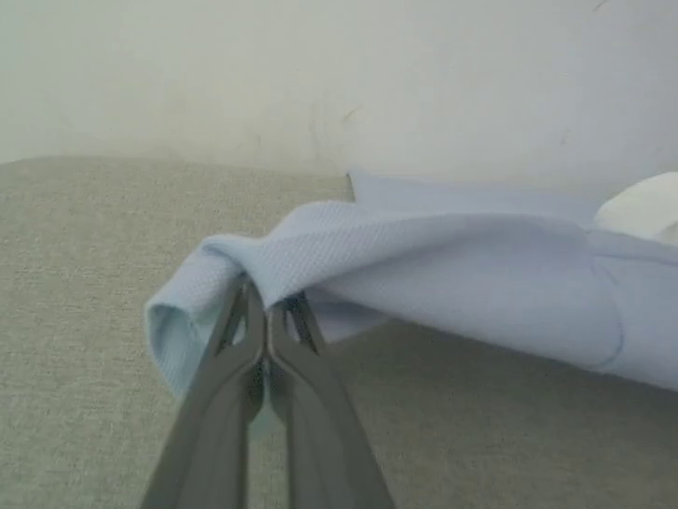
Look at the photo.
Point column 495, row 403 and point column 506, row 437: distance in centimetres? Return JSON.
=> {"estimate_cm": 1.6}
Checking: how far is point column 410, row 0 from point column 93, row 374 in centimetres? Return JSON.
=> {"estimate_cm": 38.8}
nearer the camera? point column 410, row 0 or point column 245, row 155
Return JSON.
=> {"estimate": "point column 410, row 0"}
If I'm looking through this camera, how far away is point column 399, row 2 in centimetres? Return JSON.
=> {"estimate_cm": 40.3}
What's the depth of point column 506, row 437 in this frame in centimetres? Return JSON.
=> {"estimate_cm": 20.1}
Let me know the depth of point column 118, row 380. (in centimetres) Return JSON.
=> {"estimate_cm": 19.4}
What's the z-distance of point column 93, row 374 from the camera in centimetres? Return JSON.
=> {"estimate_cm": 19.5}
